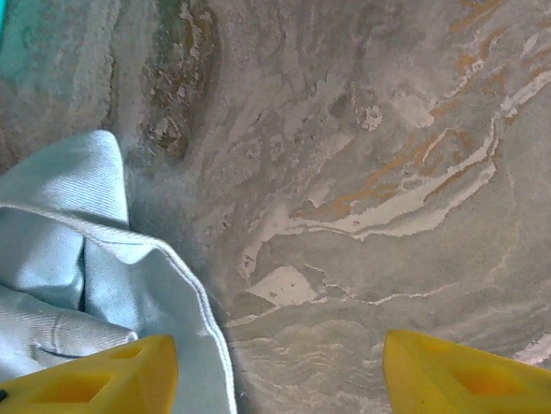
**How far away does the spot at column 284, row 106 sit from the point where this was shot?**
15.9 cm.

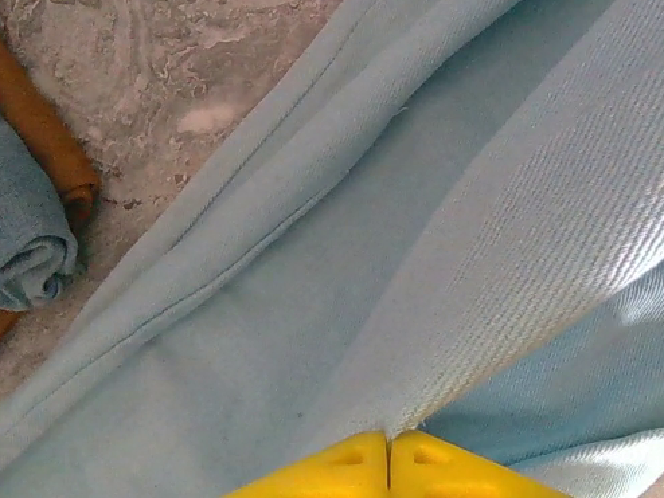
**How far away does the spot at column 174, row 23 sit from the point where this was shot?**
27.6 cm.

